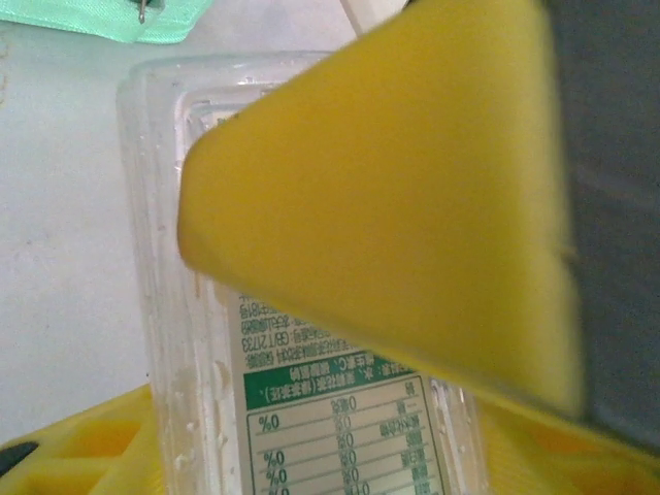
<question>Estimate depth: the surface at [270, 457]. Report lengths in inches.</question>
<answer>2.5 in</answer>
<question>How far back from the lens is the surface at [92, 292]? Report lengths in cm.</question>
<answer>20.9 cm</answer>
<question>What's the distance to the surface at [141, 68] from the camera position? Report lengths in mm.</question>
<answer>273 mm</answer>
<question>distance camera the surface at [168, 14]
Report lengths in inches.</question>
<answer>10.3 in</answer>
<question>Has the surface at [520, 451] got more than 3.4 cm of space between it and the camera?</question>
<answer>yep</answer>
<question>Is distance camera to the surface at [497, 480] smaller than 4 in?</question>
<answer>yep</answer>
